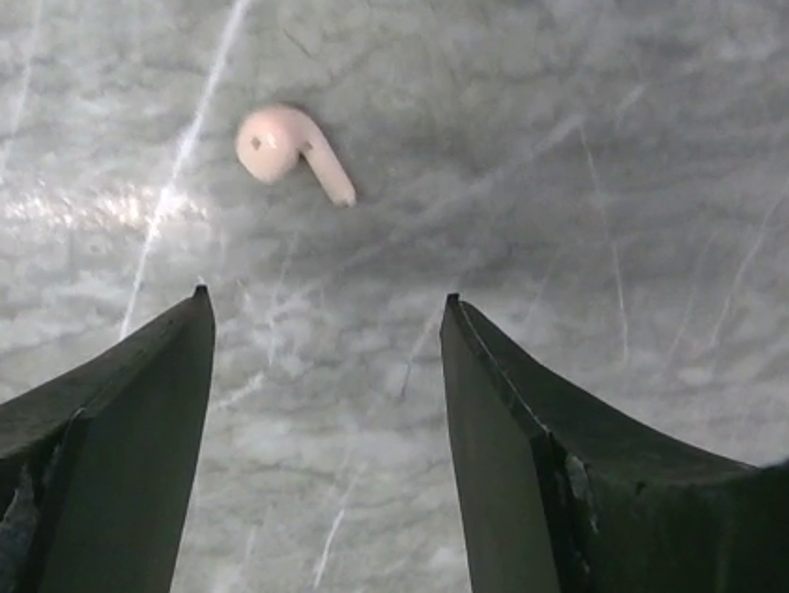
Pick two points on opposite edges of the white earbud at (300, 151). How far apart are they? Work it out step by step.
Physical size ≈ 2.5 cm
Endpoints: (237, 133), (339, 163)
Apparent size = √((339 - 237)² + (163 - 133)²) = 106 px
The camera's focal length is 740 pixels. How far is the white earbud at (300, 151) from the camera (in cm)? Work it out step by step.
Depth = focal length × physical size / apparent size = 740 × 2.5 / 106 = 17.5 cm
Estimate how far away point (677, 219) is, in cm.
18.5
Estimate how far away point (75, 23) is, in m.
0.167
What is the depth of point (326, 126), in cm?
17.6
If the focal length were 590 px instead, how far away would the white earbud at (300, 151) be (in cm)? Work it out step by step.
Depth = focal length × physical size / apparent size = 590 × 2.5 / 106 = 13.9 cm
